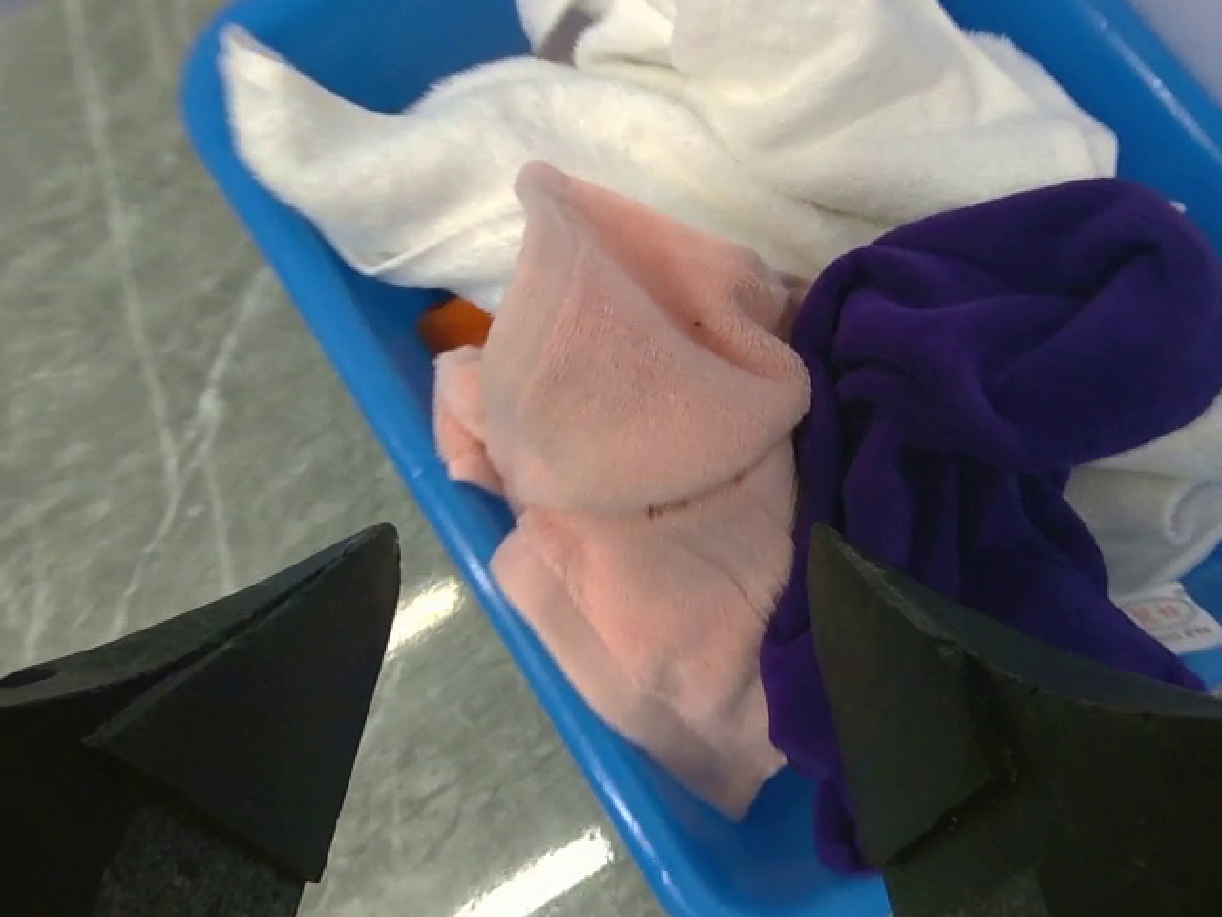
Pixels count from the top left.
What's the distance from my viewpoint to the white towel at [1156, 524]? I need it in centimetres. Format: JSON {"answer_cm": 25.7}
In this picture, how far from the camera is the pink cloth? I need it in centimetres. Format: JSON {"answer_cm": 19.0}
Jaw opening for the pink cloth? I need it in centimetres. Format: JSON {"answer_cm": 11.0}
